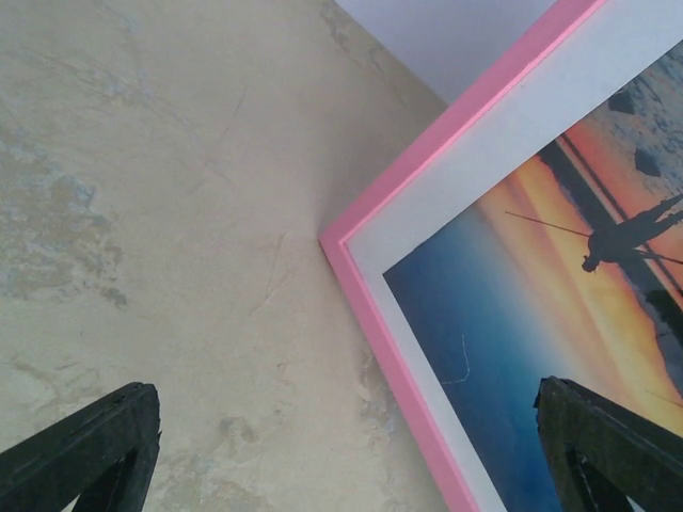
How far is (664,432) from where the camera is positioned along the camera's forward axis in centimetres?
6.6

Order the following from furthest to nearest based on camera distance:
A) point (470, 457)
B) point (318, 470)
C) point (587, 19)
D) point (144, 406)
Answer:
point (318, 470) > point (470, 457) > point (587, 19) > point (144, 406)

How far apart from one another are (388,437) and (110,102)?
367 millimetres

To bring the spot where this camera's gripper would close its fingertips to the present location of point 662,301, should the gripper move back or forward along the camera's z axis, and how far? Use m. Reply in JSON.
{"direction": "forward", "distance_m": 0.132}

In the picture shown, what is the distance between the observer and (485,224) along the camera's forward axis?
294 mm

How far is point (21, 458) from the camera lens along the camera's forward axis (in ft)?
0.20

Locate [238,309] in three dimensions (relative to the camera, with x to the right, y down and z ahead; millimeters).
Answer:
(-84, 42, 334)

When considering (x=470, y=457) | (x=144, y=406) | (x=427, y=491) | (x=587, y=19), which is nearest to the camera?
(x=144, y=406)

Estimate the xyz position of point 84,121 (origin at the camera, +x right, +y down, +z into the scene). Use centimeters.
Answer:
(-19.2, -10.1, 30.6)

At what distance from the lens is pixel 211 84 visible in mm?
376

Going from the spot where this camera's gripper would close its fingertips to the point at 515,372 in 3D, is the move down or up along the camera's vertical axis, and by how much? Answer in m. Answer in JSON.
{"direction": "down", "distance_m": 0.045}

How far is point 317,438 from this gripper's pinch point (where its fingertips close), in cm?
27.4

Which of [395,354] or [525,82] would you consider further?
[395,354]

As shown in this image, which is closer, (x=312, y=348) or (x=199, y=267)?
(x=199, y=267)

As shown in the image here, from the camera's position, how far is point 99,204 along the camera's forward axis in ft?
0.97

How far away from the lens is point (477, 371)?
298 mm

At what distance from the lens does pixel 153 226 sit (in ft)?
1.03

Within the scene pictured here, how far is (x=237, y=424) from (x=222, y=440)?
1.5 centimetres

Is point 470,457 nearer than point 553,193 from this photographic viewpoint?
No

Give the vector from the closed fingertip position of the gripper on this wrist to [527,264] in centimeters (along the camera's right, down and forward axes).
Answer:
(12.1, -2.9, 18.0)

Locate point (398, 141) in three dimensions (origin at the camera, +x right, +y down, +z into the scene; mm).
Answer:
(67, -140, 501)

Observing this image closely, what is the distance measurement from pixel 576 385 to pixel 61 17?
409 millimetres

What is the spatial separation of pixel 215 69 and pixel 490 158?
0.26 m

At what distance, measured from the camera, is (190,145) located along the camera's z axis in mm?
348

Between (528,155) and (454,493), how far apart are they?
0.25 meters

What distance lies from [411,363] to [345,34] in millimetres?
394

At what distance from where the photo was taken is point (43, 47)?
303 millimetres
